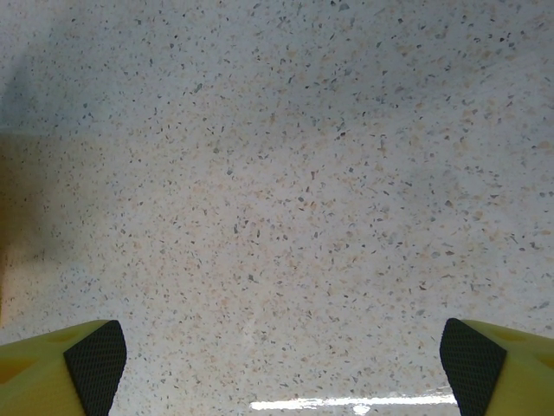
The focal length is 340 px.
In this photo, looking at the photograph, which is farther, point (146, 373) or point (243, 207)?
point (146, 373)

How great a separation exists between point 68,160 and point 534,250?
0.320 metres

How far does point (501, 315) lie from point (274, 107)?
161 millimetres

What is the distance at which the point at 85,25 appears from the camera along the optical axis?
263 mm

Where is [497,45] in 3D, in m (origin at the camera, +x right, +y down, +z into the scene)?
(0.102, -0.078, 0.157)

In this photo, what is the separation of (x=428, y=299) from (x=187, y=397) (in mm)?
177

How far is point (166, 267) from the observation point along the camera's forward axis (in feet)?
0.786

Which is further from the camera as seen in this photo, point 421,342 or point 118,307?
point 118,307

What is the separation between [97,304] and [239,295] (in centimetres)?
13.3

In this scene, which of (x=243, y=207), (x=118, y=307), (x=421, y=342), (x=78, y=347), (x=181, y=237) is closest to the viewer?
(x=78, y=347)

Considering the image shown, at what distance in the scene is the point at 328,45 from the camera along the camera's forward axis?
0.617ft

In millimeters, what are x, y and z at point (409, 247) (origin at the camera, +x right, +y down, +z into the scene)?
(68, 19, 175)

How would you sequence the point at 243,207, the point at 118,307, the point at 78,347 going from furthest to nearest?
the point at 118,307
the point at 243,207
the point at 78,347

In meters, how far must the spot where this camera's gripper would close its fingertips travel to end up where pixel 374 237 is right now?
0.105

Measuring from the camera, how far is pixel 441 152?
0.551ft

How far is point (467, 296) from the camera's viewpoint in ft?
0.543

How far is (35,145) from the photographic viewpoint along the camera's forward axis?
0.293m

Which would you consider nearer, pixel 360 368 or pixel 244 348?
pixel 360 368

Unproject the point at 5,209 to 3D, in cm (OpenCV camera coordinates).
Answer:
(-25.5, -0.2, 31.3)

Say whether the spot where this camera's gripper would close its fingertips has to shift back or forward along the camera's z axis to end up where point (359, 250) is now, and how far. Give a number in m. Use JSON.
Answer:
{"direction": "forward", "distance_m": 0.093}

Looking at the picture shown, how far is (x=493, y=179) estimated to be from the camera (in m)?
0.159

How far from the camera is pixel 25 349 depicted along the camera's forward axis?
7.3cm

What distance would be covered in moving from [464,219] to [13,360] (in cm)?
17.7

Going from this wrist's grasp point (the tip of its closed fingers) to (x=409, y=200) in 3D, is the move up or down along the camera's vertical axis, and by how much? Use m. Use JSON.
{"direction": "up", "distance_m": 0.040}

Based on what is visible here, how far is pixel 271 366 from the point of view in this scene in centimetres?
20.9

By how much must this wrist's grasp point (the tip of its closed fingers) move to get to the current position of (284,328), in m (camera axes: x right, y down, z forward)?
(0.002, 0.036, 0.112)

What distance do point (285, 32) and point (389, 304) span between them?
0.165 m
